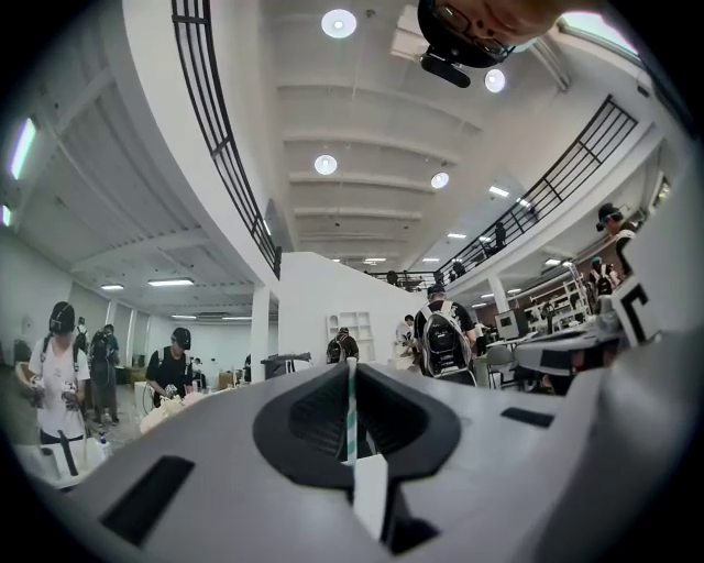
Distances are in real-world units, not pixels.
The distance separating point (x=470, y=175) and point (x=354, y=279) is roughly 5.91 m.
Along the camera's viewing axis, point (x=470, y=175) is 4.85 m out.
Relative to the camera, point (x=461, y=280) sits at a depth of 5.39 m.
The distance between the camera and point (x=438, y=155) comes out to 4.62 m.
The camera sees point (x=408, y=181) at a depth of 5.92 m.
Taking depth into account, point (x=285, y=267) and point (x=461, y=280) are 5.91 m apart.
